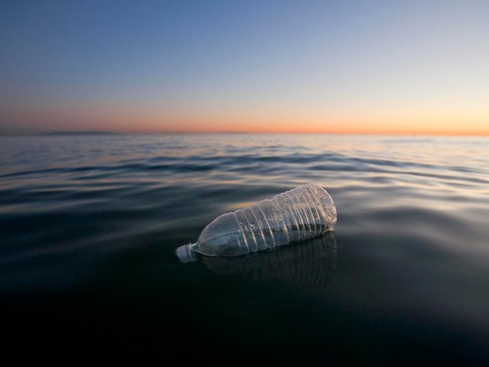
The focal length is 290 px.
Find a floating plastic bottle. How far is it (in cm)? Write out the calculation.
Position in the image: (266, 224)
Edges: (176, 253), (332, 203)
Apparent size = √((332 − 176)² + (253 − 203)²) = 164 px
True size ≈ 19.5 cm
Distance from the camera = focal length × true size ÷ apparent size = 290 × 19.5 ÷ 164 = 34.5 cm
